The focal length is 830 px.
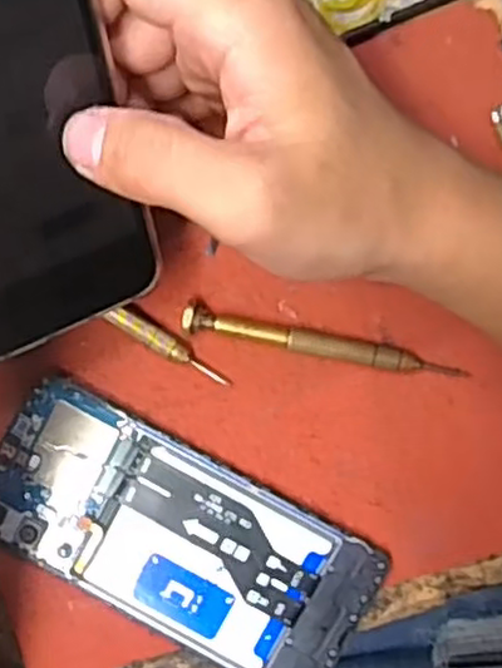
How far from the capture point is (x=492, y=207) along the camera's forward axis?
269mm

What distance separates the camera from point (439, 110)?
342 mm

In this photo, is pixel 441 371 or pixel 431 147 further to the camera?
pixel 441 371

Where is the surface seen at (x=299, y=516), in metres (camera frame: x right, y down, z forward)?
(0.019, 0.073, 0.325)

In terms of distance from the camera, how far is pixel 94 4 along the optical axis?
0.806 ft

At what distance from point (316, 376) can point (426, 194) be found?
9.7 centimetres

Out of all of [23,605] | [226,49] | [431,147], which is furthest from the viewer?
[23,605]

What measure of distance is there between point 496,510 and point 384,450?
4.9cm

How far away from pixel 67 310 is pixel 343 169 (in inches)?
4.24

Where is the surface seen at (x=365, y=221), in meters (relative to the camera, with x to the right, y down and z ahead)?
(0.032, -0.031, 0.255)

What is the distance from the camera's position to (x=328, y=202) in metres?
0.245

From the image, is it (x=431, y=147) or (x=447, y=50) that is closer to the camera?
(x=431, y=147)

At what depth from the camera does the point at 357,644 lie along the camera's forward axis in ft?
1.626

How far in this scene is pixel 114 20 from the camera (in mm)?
259

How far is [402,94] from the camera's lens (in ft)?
1.128

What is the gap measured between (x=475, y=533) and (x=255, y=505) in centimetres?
8.8

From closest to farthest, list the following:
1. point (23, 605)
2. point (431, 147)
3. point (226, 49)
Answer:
1. point (226, 49)
2. point (431, 147)
3. point (23, 605)

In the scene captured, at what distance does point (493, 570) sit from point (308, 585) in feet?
0.247

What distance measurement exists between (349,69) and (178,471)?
0.156 m

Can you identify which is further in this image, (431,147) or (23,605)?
(23,605)

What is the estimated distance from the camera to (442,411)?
0.336 meters

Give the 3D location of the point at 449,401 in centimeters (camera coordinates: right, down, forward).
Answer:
(7.6, 2.8, 33.6)

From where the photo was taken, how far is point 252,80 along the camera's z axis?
0.242 m
